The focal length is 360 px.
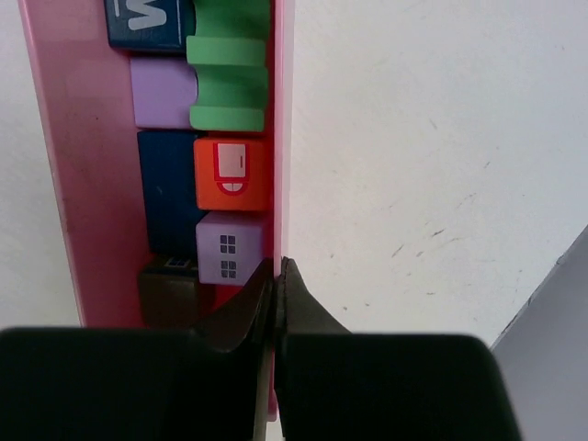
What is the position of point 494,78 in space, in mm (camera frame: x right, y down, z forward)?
(176, -129, 312)

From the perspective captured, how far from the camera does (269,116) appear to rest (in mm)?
148

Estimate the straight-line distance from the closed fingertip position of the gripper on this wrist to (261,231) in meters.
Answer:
0.018

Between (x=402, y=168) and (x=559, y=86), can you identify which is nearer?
(x=402, y=168)

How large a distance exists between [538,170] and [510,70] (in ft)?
0.353

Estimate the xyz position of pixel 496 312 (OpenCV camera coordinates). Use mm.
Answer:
(220, 94, 388)

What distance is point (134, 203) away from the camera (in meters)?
0.162

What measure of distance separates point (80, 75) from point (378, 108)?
0.697 ft

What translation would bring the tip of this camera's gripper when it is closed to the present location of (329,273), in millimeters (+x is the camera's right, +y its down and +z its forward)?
(35, 23, 149)

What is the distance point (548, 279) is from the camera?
1.344 feet

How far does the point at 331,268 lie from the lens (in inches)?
11.75

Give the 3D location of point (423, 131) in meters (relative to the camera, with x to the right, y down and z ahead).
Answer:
(0.107, -0.078, 0.299)

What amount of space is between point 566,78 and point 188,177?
0.377 metres

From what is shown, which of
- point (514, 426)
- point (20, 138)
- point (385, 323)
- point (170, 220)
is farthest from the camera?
point (385, 323)

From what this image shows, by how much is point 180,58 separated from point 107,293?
0.333ft

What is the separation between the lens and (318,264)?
29.3 centimetres

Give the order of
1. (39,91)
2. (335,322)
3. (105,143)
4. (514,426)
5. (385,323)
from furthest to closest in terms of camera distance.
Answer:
1. (385,323)
2. (105,143)
3. (39,91)
4. (335,322)
5. (514,426)

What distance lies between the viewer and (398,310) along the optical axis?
336mm

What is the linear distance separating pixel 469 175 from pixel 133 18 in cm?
29.7

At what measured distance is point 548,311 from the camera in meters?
0.425

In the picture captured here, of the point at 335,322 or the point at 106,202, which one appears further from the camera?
the point at 106,202

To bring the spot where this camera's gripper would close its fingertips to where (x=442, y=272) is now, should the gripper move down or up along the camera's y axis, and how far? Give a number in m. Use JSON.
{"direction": "down", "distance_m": 0.028}

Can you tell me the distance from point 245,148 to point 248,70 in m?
0.030

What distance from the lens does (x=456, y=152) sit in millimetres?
316

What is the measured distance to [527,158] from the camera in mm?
349

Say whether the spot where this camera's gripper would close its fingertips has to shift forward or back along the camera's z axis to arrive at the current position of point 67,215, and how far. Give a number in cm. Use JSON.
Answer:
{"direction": "back", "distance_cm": 2.6}

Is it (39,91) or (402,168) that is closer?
(39,91)
